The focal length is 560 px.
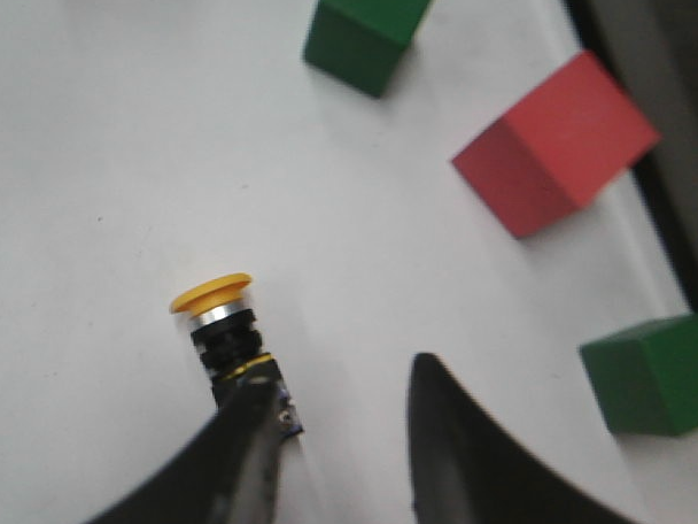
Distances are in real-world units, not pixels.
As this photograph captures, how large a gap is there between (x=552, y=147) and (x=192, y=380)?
20.1cm

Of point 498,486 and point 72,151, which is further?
point 72,151

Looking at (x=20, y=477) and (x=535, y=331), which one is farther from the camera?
(x=535, y=331)

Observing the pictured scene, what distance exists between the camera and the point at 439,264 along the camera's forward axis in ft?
1.00

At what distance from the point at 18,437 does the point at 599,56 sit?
0.37 m

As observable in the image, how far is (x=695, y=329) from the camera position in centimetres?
27.5

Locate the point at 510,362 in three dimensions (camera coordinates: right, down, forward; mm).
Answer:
(86, 53, 306)

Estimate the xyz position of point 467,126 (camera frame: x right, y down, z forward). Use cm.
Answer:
(6.8, -7.7, 32.4)

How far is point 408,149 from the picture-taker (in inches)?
12.35

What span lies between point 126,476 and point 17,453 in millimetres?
46

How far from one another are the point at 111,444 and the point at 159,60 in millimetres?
188

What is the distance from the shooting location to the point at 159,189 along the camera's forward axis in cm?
27.9

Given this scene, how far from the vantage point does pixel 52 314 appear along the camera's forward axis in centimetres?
25.7

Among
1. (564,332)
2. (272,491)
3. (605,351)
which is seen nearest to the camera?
(272,491)

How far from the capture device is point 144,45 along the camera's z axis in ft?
0.94

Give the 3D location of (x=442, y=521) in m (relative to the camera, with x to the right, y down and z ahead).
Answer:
(0.015, 0.043, 0.096)

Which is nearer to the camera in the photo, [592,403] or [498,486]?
[498,486]

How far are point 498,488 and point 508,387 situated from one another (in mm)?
245

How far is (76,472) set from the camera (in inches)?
9.81

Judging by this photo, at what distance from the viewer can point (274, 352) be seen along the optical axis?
0.28 m

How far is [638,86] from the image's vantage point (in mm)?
329

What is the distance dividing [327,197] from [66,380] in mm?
152

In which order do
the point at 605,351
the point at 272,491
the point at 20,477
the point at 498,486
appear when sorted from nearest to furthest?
1. the point at 498,486
2. the point at 272,491
3. the point at 20,477
4. the point at 605,351
